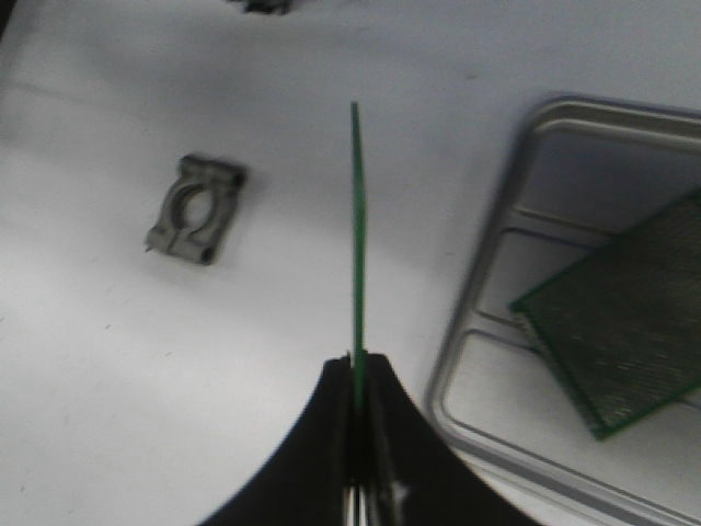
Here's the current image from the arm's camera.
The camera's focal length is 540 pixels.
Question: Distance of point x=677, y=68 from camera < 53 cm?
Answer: Yes

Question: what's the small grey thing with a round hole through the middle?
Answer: a bracket or clamp-like part

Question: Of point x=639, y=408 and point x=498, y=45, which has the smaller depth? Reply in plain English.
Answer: Point x=639, y=408 is closer to the camera.

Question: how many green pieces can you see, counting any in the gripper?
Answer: two

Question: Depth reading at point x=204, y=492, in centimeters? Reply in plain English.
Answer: I'd say 26.7 cm.

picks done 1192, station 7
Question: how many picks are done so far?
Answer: 1192 picks

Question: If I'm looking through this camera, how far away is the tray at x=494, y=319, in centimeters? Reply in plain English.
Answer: That's 22.4 cm.

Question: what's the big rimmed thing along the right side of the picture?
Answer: a metal tray

